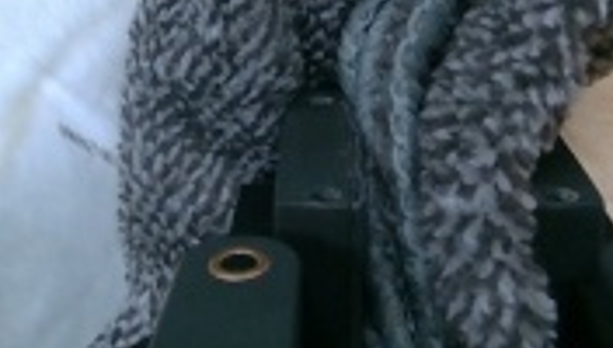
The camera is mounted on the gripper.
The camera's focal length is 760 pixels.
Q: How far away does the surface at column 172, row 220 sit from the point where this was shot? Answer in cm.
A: 10.4
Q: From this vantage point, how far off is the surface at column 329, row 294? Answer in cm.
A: 7.9
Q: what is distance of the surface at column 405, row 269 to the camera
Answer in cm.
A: 8.1
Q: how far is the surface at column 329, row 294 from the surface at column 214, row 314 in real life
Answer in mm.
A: 16
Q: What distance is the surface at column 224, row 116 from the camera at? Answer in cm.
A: 10.1
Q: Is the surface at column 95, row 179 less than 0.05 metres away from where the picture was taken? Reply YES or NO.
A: NO.
